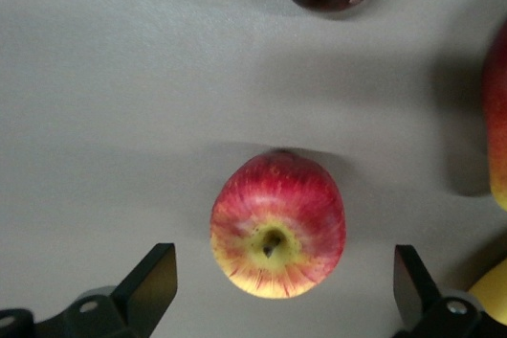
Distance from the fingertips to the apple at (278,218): 0.8 in.
